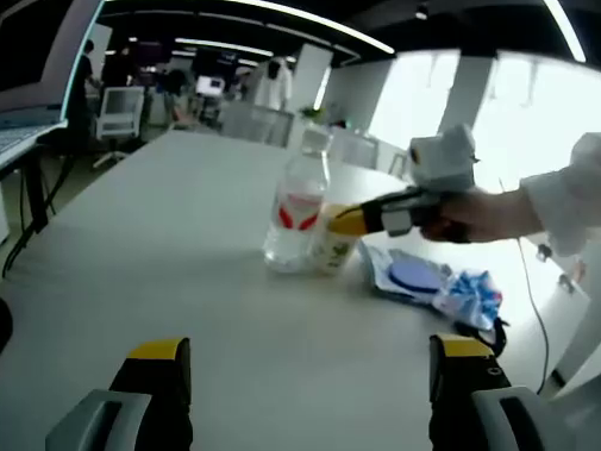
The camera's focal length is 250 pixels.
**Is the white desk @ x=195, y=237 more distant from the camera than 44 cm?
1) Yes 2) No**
2)

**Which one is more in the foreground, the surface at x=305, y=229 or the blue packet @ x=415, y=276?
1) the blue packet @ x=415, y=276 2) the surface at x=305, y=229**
2)

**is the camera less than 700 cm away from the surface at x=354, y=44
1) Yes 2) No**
1)

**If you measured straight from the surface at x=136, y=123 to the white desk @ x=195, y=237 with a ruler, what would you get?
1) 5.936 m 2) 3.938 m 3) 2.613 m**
3)

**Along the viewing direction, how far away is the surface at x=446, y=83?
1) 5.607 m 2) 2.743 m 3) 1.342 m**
2)

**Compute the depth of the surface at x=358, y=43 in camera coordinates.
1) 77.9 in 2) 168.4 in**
2)

